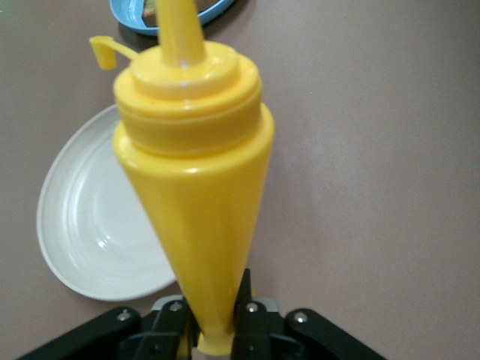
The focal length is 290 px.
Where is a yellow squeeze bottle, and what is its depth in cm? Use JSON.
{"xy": [193, 135], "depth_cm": 6.8}
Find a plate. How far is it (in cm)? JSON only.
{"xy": [100, 247], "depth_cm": 25.8}
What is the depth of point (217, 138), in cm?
7.0
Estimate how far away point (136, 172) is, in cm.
7.2
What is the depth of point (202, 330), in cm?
12.5
